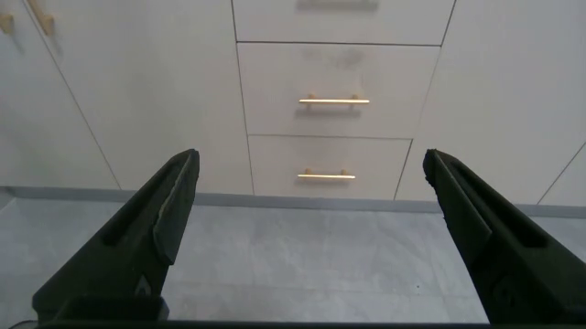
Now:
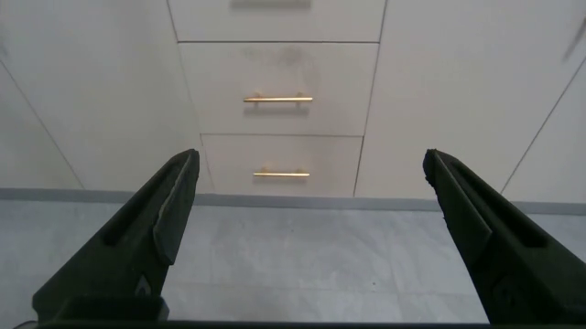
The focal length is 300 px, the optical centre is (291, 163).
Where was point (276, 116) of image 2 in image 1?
[327, 118]
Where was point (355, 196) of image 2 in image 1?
[397, 198]
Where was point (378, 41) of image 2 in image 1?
[440, 44]
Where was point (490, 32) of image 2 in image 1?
[556, 36]
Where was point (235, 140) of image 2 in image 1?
[283, 141]
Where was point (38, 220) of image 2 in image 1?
[74, 220]
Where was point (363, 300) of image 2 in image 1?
[407, 303]
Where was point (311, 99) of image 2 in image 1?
[367, 101]
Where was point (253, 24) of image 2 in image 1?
[317, 25]
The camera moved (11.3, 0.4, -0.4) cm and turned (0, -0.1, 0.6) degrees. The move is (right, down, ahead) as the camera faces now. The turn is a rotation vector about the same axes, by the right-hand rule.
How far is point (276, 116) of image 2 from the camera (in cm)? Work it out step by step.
Match in image 1: (327, 118)
Lens distortion: small
Corrected for the turn = (327, 118) rotated by (0, 0.1, -0.6) degrees = (327, 118)
Disparity in x = 327 − 276 = 51 px
Pixels from centre = 327 − 291 = 36 px
Depth = (focal length × move right − pixels from centre × move ahead) ÷ disparity = (300 × 11.3 − 36 × (-0.4)) ÷ 51 = (3390 − (-14.4)) ÷ 51 = 3404.4 ÷ 51 = 66.8 cm
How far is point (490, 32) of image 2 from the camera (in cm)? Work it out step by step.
Match in image 1: (556, 36)
Lens distortion: small
Corrected for the turn = (556, 36) rotated by (0, 0.1, -0.6) degrees = (556, 33)
Disparity in x = 556 − 490 = 66 px
Pixels from centre = 556 − 291 = 265 px
Depth = (focal length × move right − pixels from centre × move ahead) ÷ disparity = (300 × 11.3 − 265 × (-0.4)) ÷ 66 = (3390 − (-106)) ÷ 66 = 3496 ÷ 66 = 53.0 cm
